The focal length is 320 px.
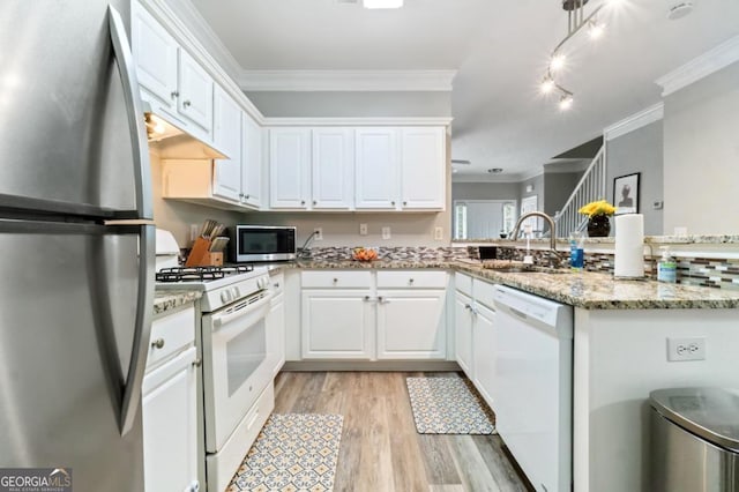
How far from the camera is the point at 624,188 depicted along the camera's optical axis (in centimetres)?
460

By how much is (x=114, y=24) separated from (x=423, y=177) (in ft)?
8.19

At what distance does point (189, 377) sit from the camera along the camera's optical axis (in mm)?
1209

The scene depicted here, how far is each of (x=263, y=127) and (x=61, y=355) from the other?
272 cm

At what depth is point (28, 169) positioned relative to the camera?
0.52 meters

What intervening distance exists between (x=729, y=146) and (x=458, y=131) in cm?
288

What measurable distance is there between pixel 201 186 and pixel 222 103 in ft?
1.92

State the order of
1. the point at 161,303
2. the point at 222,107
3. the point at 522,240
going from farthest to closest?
1. the point at 522,240
2. the point at 222,107
3. the point at 161,303

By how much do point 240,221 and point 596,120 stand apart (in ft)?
16.0

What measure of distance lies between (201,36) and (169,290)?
83.4 inches

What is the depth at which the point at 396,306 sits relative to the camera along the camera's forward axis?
2682 mm

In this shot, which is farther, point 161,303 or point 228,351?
point 228,351

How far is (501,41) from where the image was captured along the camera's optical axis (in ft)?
8.46

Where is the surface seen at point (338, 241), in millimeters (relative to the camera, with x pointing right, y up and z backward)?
(-313, 41, -3248)

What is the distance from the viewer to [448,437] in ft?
5.93

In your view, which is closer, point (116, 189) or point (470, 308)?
point (116, 189)

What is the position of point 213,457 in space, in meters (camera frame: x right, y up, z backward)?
(-0.65, -0.87, -1.31)

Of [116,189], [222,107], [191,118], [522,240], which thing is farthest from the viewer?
[522,240]

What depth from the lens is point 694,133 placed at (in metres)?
3.06

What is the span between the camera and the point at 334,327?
2.68 meters

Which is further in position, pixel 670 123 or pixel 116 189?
pixel 670 123

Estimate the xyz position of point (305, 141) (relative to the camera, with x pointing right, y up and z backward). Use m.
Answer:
(-0.60, 0.97, -2.96)

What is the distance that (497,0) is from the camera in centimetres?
211
